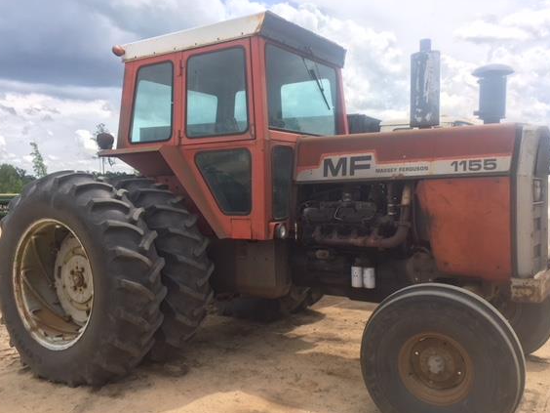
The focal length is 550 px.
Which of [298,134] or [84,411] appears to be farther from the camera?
[298,134]

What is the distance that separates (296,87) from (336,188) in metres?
0.95

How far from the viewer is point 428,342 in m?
3.30

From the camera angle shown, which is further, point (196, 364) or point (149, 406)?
point (196, 364)

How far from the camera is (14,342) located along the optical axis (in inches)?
175

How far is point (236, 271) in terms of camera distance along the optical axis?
4573 mm

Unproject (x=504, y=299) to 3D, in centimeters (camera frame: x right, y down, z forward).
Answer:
(182, 74, 438)

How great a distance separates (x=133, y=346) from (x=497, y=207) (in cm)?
264

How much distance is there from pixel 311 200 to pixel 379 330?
144 cm

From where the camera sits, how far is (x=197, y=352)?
4.73 meters

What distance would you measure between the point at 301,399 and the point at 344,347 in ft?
4.09

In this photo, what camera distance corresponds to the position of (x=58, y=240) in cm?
473

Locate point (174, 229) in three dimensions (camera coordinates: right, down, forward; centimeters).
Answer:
(-75, 17, 413)

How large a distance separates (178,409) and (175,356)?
0.96 metres

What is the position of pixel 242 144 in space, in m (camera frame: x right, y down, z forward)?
(-0.25, -0.48, 4.25)

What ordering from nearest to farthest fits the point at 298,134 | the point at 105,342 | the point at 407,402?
1. the point at 407,402
2. the point at 105,342
3. the point at 298,134

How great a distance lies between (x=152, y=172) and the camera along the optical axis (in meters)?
4.96

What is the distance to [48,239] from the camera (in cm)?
472

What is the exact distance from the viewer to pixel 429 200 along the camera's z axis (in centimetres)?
386

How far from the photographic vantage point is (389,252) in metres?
4.24

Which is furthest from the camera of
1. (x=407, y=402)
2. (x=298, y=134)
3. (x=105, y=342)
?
(x=298, y=134)

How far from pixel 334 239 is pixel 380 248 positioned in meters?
0.37
